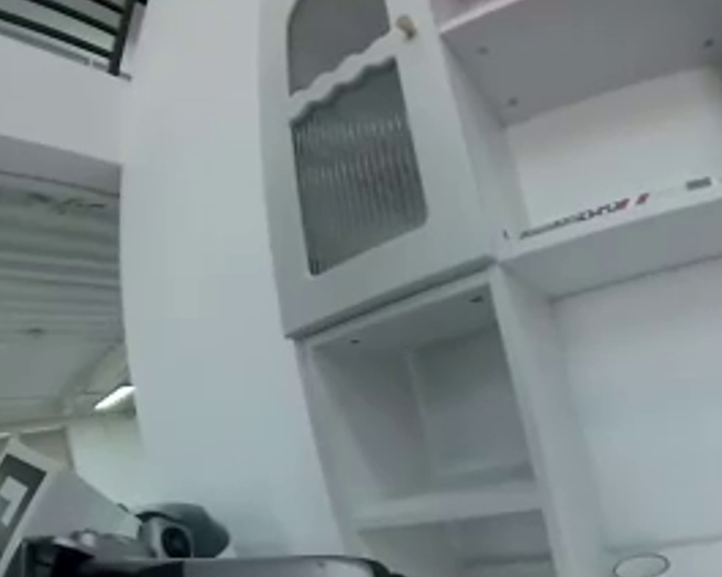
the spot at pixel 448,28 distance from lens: 51.7 centimeters
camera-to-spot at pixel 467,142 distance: 46.4 centimeters
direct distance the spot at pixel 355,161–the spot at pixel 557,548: 52.3 centimeters
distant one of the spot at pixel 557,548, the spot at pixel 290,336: the spot at pixel 290,336
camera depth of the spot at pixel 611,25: 48.2 centimeters
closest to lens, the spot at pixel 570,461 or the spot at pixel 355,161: the spot at pixel 570,461
